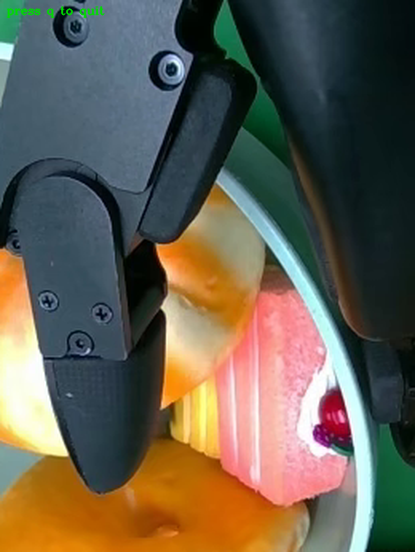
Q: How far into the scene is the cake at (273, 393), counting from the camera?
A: It's roughly 6.8 in from the lens.
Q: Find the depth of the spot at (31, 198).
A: Looks like 4.4 in.
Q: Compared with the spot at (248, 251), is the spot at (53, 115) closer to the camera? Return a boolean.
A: True
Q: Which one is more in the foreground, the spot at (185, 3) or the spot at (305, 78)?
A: The spot at (305, 78) is closer.
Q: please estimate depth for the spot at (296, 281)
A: About 5.9 in.
